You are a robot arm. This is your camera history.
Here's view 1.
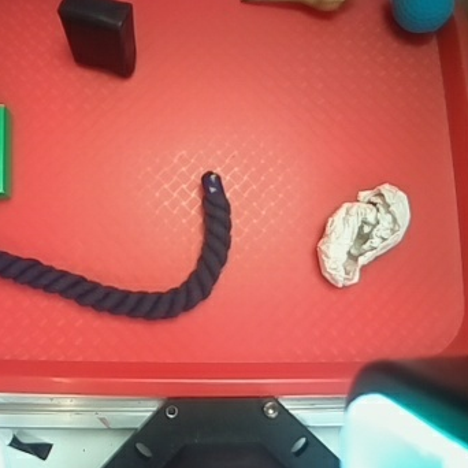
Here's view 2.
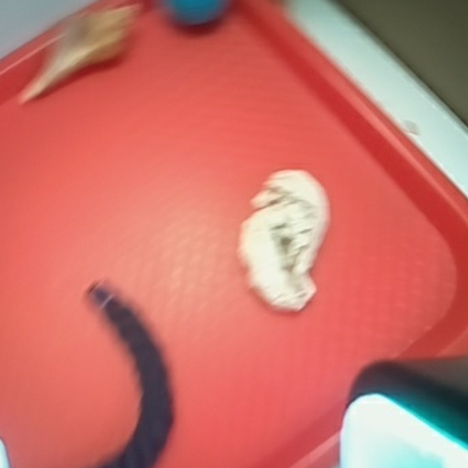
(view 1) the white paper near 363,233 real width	1.5 in
